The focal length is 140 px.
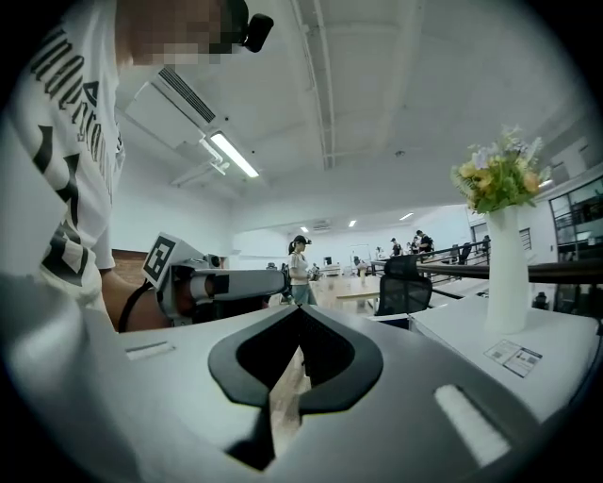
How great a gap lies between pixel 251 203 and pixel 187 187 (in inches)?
68.09

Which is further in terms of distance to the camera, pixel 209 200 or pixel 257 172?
pixel 209 200

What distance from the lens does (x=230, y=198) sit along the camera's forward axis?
13.003ft

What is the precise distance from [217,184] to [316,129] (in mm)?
2649

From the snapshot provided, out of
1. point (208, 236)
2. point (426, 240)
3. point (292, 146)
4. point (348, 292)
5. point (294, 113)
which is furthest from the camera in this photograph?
point (426, 240)

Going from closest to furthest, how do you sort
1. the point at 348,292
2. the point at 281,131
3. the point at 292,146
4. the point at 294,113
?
the point at 348,292, the point at 294,113, the point at 281,131, the point at 292,146

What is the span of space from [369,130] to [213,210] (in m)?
4.126

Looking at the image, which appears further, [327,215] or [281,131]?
[327,215]

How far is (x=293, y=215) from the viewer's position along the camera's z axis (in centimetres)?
369.2

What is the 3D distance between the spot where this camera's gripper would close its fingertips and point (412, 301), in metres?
1.021

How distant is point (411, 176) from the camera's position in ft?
9.580

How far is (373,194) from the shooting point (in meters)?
3.269

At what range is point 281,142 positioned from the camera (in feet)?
8.359

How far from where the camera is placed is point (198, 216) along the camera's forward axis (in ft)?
9.539

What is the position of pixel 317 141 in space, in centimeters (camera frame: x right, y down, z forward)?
(29.5, -193.4, 255.7)

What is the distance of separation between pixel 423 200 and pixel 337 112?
9.585 ft

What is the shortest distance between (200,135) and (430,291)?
2720mm

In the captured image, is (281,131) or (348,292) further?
(281,131)

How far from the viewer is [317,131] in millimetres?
2292

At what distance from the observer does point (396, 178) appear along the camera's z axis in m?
3.053

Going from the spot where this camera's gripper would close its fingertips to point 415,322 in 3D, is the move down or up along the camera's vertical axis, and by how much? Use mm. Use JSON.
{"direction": "down", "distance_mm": 179}

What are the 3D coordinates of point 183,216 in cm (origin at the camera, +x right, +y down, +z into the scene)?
(-252.3, -46.0, 250.6)

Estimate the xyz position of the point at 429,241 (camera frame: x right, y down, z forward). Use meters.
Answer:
(4.084, 0.090, 3.727)

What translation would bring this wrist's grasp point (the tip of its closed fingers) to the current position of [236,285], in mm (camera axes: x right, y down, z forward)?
(-64, -3, 35)

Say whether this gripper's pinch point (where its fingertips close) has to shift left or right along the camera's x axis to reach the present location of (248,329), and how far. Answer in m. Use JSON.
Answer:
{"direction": "left", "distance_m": 0.023}

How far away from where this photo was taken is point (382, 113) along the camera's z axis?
75.72 inches

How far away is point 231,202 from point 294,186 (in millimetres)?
2003
